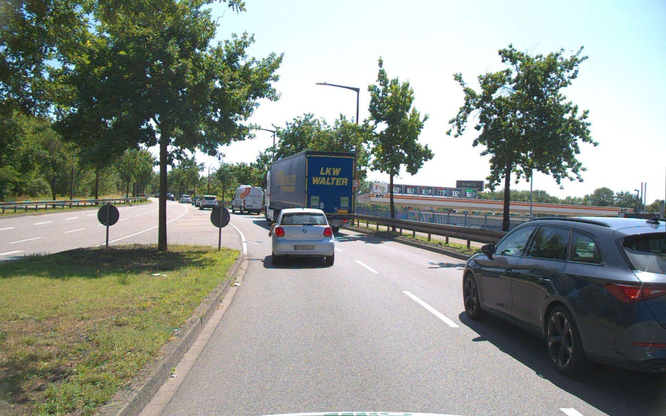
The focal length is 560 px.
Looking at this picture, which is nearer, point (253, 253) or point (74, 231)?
point (253, 253)

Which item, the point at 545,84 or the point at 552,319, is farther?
the point at 545,84

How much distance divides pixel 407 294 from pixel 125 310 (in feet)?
16.0

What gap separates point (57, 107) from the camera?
6749mm

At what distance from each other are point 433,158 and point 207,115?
57.1ft

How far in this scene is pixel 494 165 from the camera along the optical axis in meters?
18.6

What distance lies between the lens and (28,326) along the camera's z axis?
21.4ft

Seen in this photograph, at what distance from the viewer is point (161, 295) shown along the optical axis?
28.4 ft

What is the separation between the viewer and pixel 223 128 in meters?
15.0

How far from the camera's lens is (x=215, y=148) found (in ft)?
54.6

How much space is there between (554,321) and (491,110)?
1288 centimetres

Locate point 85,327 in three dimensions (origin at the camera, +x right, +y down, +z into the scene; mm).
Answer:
(-2915, 1350, 6446)

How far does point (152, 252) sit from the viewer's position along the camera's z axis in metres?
15.4

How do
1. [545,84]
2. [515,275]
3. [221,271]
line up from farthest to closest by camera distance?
[545,84]
[221,271]
[515,275]

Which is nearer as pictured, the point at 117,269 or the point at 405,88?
the point at 117,269

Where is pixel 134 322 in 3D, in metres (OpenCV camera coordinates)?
(-2.32, 1.28, 6.38)

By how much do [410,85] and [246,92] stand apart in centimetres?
1639

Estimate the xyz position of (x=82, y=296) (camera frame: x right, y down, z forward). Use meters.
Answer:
(-3.94, 1.35, 8.60)

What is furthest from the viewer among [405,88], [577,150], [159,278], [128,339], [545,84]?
[405,88]

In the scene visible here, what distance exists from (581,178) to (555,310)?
12.7 m

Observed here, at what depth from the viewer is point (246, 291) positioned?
10.2 meters

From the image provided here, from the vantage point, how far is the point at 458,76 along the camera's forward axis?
57.9ft

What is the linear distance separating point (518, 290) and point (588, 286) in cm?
142
